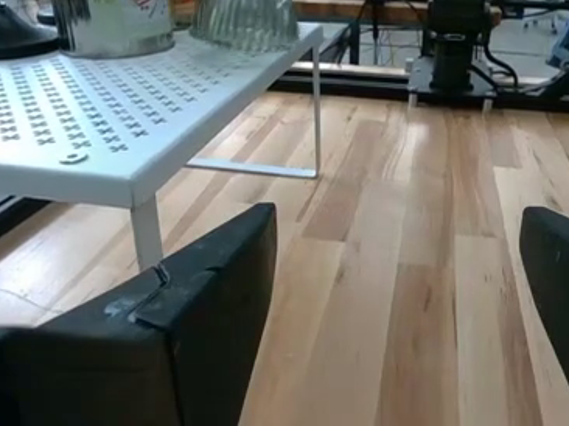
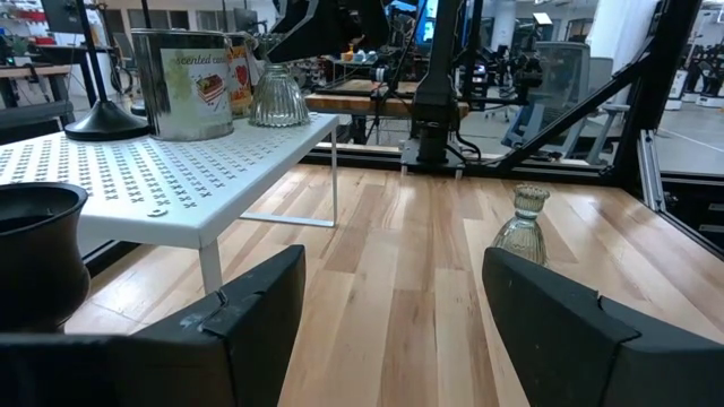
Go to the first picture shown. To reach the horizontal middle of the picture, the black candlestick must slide right.
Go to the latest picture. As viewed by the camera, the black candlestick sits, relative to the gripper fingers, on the left.
